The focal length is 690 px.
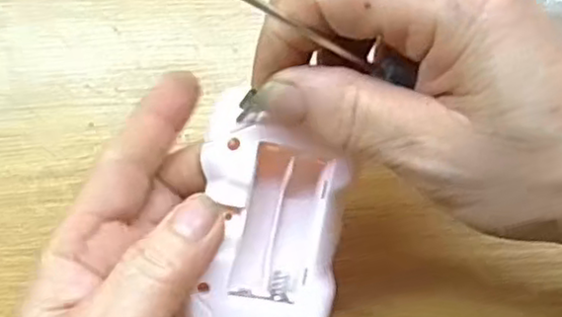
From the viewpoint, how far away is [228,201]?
0.223 meters

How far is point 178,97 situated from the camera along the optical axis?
251 mm

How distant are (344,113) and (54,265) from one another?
0.103 m

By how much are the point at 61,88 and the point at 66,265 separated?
0.114 metres

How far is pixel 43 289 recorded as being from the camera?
0.704 ft

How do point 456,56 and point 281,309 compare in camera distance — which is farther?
point 281,309

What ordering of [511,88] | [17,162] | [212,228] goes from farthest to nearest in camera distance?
[17,162] > [212,228] > [511,88]

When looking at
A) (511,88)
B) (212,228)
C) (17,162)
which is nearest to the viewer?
(511,88)

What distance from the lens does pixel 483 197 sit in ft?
0.604

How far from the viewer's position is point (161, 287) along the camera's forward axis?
0.660 feet

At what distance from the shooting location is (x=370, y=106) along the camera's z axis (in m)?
0.193

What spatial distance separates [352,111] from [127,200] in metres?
0.088

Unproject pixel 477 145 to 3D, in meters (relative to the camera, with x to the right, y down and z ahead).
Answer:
(0.051, -0.003, 0.179)

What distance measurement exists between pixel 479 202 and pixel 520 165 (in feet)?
0.051

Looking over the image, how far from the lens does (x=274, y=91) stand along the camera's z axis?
0.207m

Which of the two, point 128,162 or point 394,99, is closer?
point 394,99

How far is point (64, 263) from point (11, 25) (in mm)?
143

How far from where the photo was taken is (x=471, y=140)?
17.9cm

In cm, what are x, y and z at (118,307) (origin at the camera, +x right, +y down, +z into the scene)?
(-4.7, 4.3, 19.7)

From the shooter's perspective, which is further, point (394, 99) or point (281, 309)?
point (281, 309)

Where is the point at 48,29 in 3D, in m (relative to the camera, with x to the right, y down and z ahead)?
(-0.103, -0.058, 0.313)

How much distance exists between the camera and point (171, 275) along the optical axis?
0.204 meters
